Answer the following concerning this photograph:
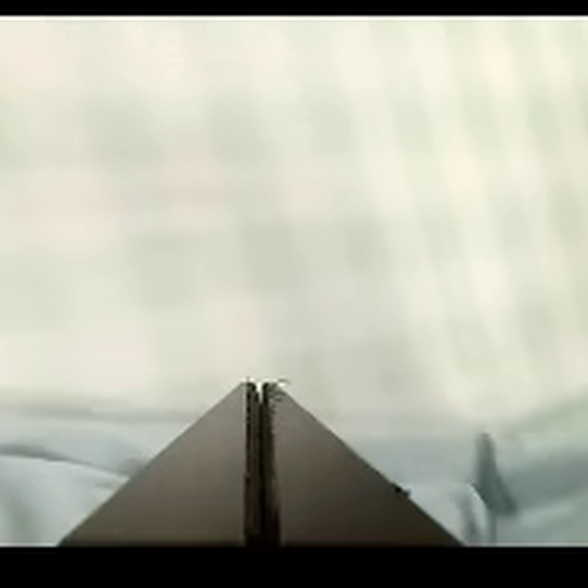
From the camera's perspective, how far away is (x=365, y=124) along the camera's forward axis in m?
0.513

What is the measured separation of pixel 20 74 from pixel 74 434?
0.185 m

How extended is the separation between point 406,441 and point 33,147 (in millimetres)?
291

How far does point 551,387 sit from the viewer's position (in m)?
0.583

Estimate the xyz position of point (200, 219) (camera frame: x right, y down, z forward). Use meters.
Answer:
(-0.053, -0.043, 0.434)

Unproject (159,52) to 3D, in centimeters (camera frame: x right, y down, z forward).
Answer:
(-7.6, -13.7, 42.8)

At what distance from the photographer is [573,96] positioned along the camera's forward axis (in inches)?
25.76

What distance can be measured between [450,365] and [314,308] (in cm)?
11.9

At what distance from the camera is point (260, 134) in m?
0.464

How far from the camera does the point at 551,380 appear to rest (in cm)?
58.4

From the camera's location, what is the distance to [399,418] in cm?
49.8

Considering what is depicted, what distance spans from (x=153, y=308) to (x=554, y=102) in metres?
0.406

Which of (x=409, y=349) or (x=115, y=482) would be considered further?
(x=409, y=349)

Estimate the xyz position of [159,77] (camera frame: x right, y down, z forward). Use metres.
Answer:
(-0.076, -0.123, 0.427)

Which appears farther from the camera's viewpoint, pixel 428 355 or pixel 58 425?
pixel 428 355

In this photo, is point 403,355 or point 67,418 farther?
point 403,355

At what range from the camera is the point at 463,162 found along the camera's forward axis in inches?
22.24

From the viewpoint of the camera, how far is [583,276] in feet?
2.046

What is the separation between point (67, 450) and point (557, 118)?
479 mm

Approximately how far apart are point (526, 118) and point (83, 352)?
409 mm

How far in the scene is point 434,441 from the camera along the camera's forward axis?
0.510 meters
